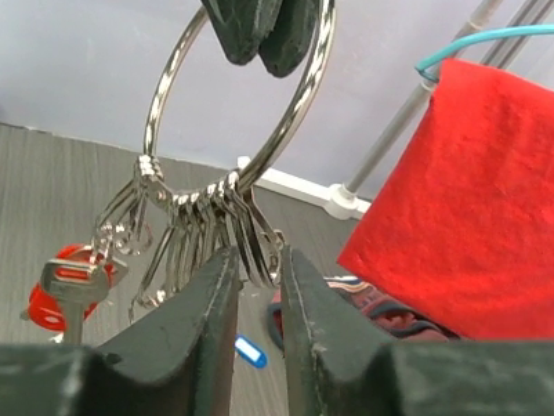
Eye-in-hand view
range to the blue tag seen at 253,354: 0.61 meters
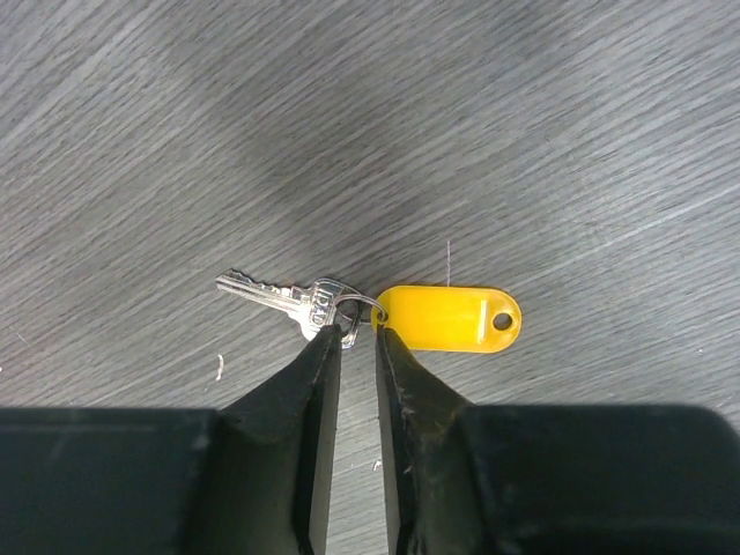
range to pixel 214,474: 0.04 meters
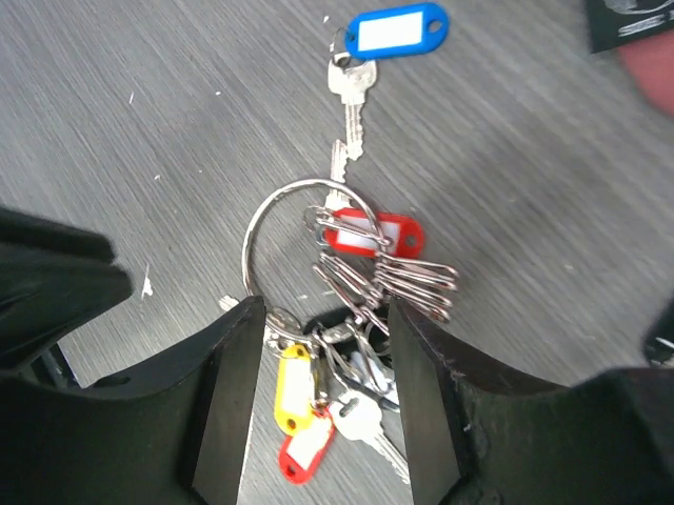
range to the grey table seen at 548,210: 0.17 meters
